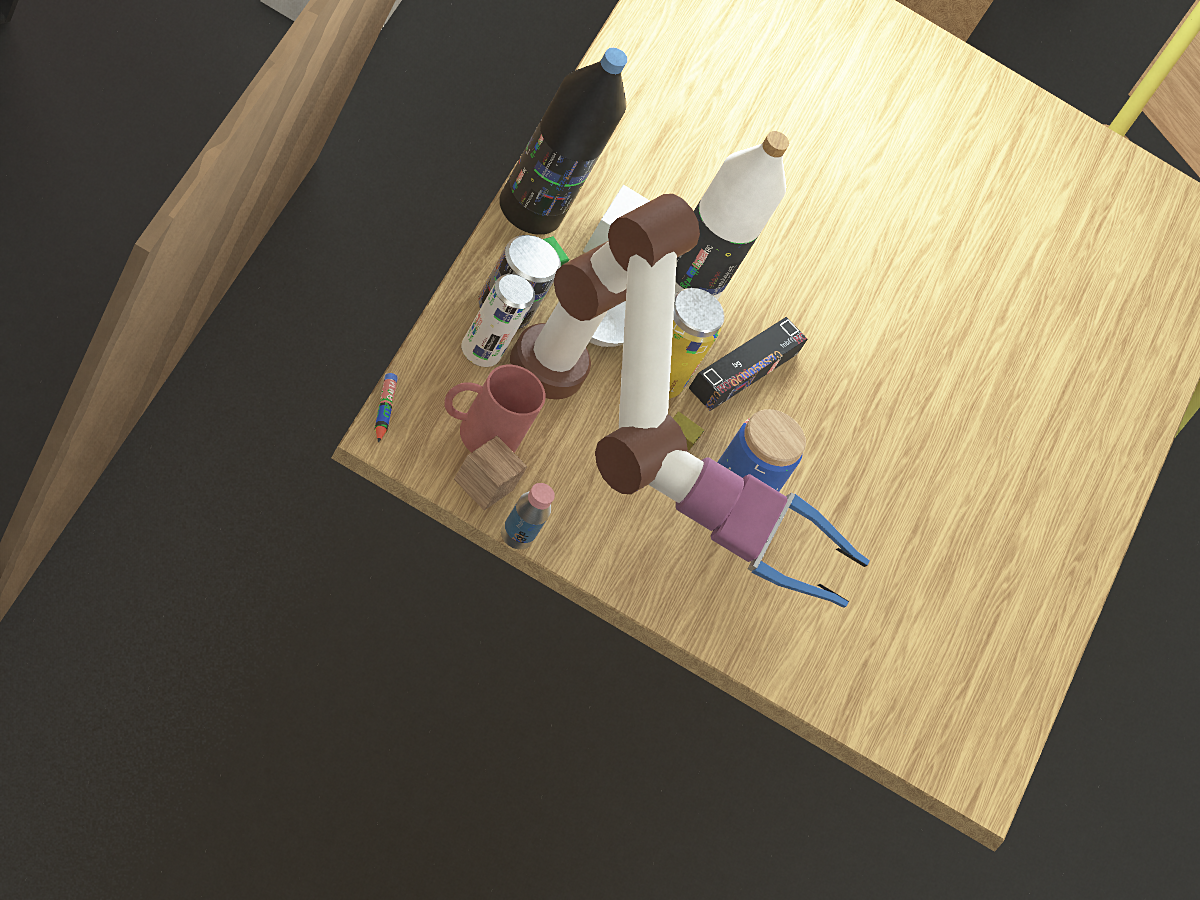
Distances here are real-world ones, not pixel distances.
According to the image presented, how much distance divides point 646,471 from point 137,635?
125.6 centimetres

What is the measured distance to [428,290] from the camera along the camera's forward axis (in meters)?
6.440

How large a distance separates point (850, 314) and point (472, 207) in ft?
4.147

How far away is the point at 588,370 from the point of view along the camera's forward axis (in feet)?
16.998

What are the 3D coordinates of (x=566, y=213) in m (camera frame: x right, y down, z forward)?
(-0.044, -0.308, 5.331)

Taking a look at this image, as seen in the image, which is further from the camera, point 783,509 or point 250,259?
point 250,259

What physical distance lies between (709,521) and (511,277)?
42.8 centimetres

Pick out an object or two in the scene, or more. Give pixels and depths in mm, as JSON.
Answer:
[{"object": "can", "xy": [498, 320], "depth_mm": 5087}, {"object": "marker", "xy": [385, 405], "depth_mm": 5051}]

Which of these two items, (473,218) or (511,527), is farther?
(473,218)

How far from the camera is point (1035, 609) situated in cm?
526.8

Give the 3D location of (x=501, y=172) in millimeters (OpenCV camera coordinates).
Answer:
(-160, -450, 6642)

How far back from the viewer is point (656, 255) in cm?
490.9

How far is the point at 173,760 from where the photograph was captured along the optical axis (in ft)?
18.920

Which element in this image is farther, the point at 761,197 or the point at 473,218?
the point at 473,218

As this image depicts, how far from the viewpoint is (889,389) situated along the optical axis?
539.7 cm

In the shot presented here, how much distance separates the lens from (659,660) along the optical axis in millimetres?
6184

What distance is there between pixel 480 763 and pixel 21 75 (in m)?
1.341

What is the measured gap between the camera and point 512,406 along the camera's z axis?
5103 millimetres
